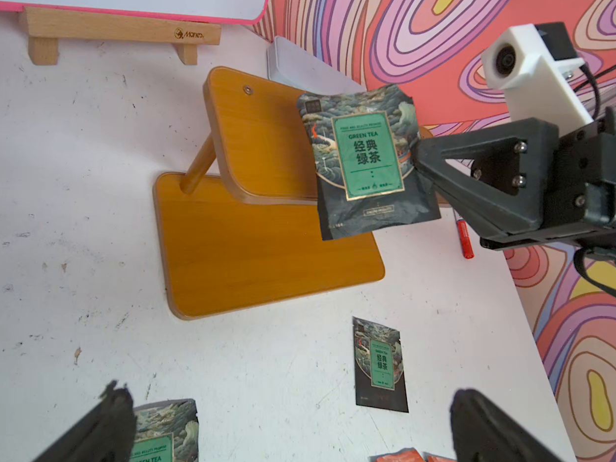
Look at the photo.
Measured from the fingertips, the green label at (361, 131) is 15.8 cm away.
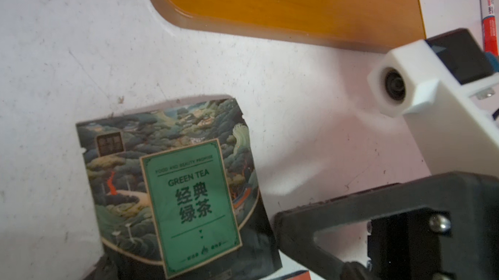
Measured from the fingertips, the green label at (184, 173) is 4.4 cm away.
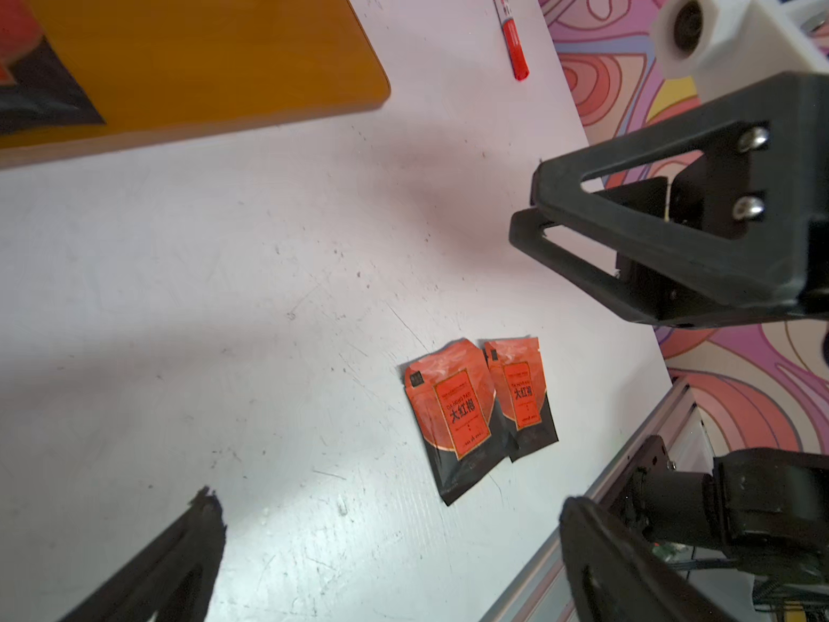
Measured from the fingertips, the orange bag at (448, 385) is 16.4 cm away.
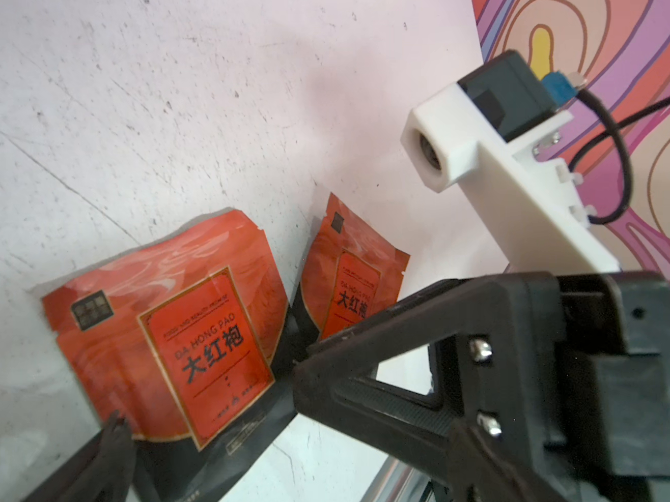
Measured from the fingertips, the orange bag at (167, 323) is 5.3 cm away.
